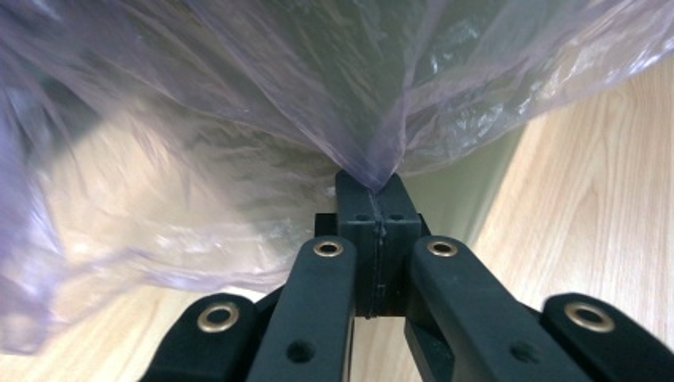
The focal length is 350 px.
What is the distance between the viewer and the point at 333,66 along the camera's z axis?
112mm

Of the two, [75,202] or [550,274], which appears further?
[75,202]

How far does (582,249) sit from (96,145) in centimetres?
30.5

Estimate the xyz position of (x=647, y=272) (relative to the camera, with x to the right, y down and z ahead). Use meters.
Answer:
(0.171, 0.045, 0.189)

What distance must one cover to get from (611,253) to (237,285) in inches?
8.95

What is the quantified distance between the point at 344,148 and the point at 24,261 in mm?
237

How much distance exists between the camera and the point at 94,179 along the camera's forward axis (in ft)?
0.730

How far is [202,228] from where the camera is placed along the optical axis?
0.225m

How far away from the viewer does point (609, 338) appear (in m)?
0.052

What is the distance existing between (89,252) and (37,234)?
0.111ft

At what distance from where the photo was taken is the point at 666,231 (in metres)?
0.201

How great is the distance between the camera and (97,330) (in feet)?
0.753

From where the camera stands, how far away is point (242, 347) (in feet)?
0.174

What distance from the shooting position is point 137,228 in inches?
8.96

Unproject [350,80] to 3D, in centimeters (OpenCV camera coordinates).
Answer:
(0.4, -3.7, 11.4)

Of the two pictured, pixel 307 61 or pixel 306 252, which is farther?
pixel 307 61

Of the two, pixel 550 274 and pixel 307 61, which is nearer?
pixel 307 61

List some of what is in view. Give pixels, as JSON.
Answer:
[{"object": "film", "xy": [318, 96]}]
